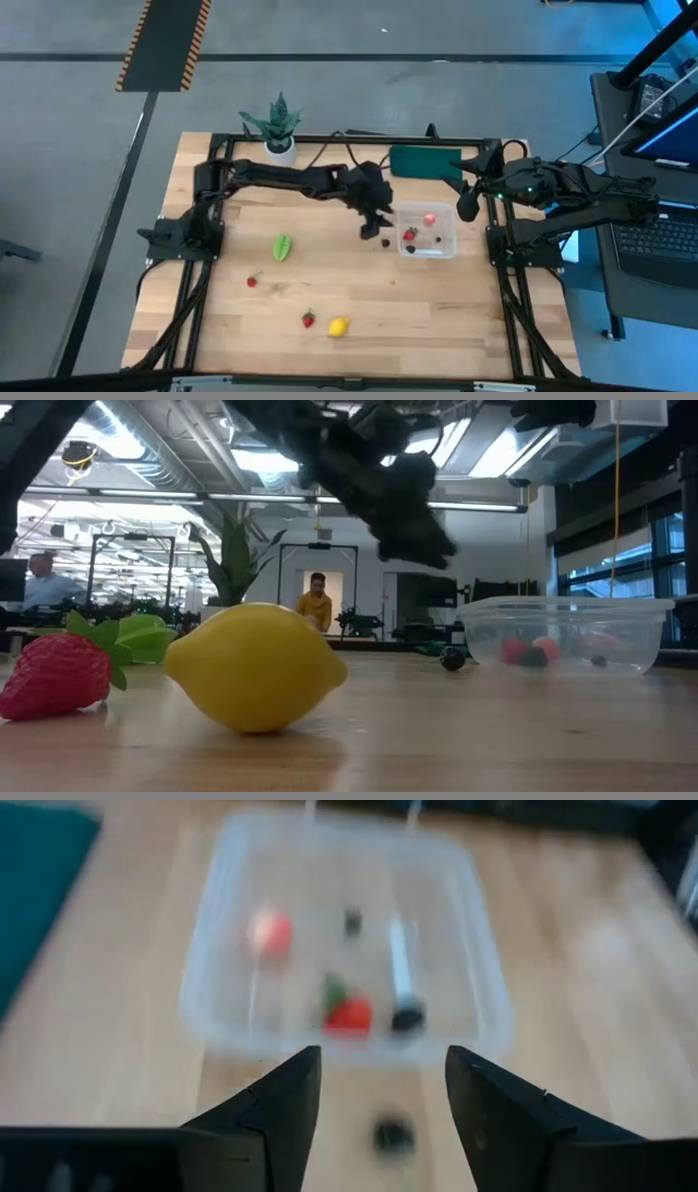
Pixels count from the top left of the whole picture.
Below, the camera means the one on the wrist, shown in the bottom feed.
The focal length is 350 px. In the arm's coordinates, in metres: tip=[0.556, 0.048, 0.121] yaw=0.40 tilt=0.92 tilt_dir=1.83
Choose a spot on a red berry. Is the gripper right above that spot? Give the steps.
Red berry: pixel (349, 1012)
Spot straight below the gripper: (335, 1138)
Gap right in the picture ~ 0.003 m
Gap up in the picture ~ 0.068 m
Picture right, in the arm's axes = (cos(yaw), sin(yaw)) = (cos(0.40), sin(0.40)) = (0.921, 0.389)
Picture up, in the arm's axes = (-sin(yaw), cos(yaw)) = (-0.389, 0.921)
Move = gap right * picture right + gap up * picture up = 0.003 * (0.921, 0.389) + 0.068 * (-0.389, 0.921) = (-0.024, 0.064) m
Goal = tip + move = (0.556, 0.048) + (-0.024, 0.064) = (0.532, 0.112) m
Length of the move = sqrt((-0.024)**2 + 0.064**2) = 0.068 m
Lined up (within 0.02 m)? 0.068 >= 0.02, so no
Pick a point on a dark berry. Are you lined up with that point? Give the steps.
Dark berry: pixel (390, 1134)
Spot straight below the gripper: (335, 1138)
Gap right in the picture ~ 0.031 m
Gap up in the picture ~ 0.002 m
Picture right, in the arm's axes = (cos(yaw), sin(yaw)) = (cos(0.40), sin(0.40)) = (0.921, 0.389)
Picture up, in the arm's axes = (-sin(yaw), cos(yaw)) = (-0.389, 0.921)
Move = gap right * picture right + gap up * picture up = 0.031 * (0.921, 0.389) + 0.002 * (-0.389, 0.921) = (0.028, 0.014) m
Goal = tip + move = (0.556, 0.048) + (0.028, 0.014) = (0.584, 0.062) m
Length of the move = sqrt(0.028**2 + 0.014**2) = 0.031 m
Lined up (within 0.02 m)? 0.031 >= 0.02, so no
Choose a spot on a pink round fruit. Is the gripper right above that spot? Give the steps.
Pink round fruit: pixel (268, 933)
Spot straight below the gripper: (335, 1138)
Gap right in the picture ~ -0.053 m
Gap up in the picture ~ 0.123 m
Picture right, in the arm's axes = (cos(yaw), sin(yaw)) = (cos(0.40), sin(0.40)) = (0.921, 0.389)
Picture up, in the arm's axes = (-sin(yaw), cos(yaw)) = (-0.389, 0.921)
Move = gap right * picture right + gap up * picture up = -0.053 * (0.921, 0.389) + 0.123 * (-0.389, 0.921) = (-0.097, 0.093) m
Goal = tip + move = (0.556, 0.048) + (-0.097, 0.093) = (0.459, 0.141) m
Length of the move = sqrt((-0.097)**2 + 0.093**2) = 0.134 m
Lined up (within 0.02 m)? 0.134 >= 0.02, so no
